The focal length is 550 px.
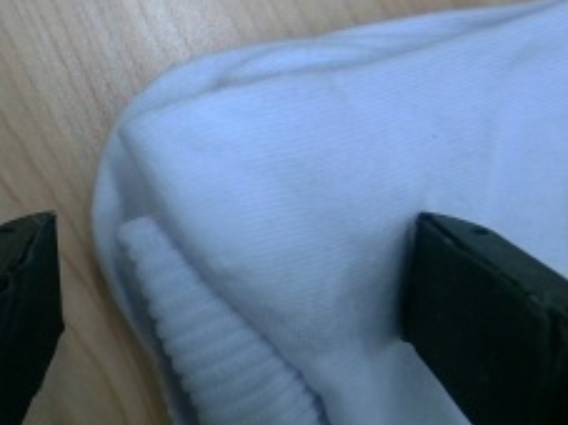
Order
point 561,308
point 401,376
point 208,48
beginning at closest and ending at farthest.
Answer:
point 561,308, point 401,376, point 208,48

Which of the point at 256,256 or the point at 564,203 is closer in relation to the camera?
the point at 256,256

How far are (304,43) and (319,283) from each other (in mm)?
43

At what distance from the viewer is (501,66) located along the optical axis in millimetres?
105

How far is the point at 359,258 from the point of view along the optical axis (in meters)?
0.090

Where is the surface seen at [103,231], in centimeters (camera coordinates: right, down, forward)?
(-3.1, 0.3, 9.1)

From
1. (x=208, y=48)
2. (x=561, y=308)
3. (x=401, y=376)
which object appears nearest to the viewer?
(x=561, y=308)

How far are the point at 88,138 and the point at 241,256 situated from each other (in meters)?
0.051

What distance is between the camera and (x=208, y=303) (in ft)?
0.273

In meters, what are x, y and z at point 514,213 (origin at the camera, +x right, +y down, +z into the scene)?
(0.041, 0.000, 0.107)

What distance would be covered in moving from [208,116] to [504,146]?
0.182 feet

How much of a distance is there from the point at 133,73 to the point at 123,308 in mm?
51

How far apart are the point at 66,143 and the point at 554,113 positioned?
0.313 feet

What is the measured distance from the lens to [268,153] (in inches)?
3.31

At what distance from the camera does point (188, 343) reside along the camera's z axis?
8.3 centimetres

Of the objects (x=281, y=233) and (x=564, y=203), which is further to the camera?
(x=564, y=203)

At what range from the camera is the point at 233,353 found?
0.275 feet

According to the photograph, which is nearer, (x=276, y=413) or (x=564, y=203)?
(x=276, y=413)

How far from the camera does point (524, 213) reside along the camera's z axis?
0.108m

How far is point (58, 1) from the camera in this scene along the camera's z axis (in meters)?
0.109

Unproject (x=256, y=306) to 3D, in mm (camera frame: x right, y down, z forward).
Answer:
(-4, 14, 83)

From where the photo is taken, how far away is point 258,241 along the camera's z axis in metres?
0.083

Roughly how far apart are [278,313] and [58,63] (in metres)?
0.071
